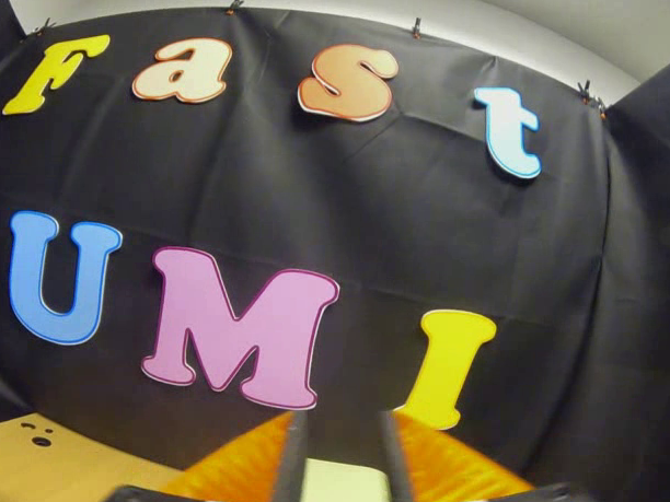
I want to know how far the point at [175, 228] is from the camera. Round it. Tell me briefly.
Looks like 24 in.
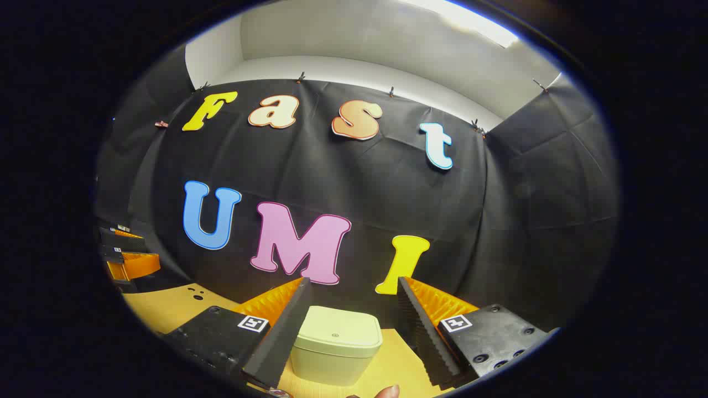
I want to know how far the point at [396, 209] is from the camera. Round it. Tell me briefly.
Looks like 25 in.
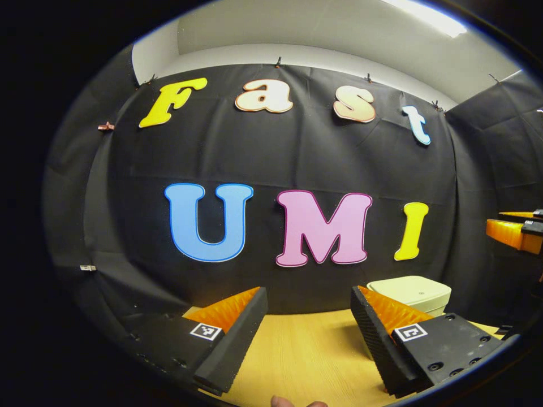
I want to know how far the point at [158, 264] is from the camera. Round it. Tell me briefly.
Looks like 24 in.
